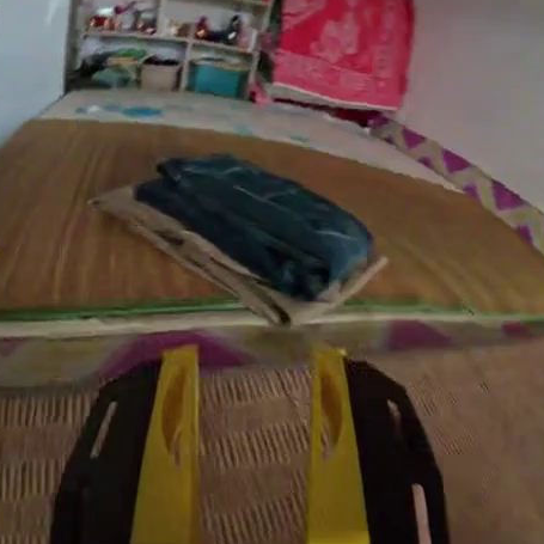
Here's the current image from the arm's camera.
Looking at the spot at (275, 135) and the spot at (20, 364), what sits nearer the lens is the spot at (20, 364).
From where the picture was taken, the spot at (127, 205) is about 0.55 m away.
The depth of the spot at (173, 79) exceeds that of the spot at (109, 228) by 1.52 m.
